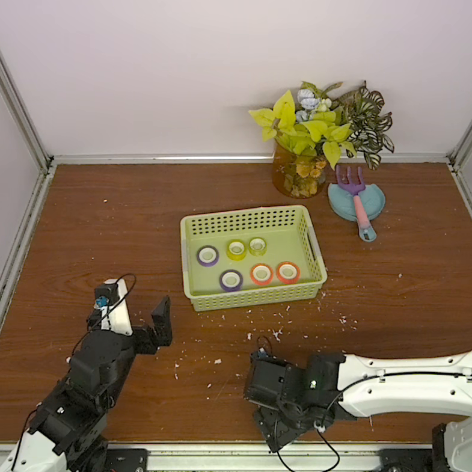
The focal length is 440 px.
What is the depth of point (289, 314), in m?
0.940
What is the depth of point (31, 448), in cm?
56.3
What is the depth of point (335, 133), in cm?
94.5
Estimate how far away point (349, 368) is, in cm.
55.6
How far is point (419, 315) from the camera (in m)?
0.949
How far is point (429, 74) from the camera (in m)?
1.061
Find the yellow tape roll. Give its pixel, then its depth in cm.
(236, 249), 103.3 cm
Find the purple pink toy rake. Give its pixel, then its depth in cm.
(356, 186), 116.6 cm
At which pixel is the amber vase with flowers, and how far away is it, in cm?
(309, 128), 93.5 cm
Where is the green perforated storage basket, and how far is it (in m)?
(229, 260), 1.020 m
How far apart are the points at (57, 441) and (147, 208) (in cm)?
63.0
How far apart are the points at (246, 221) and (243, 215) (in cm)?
2.4
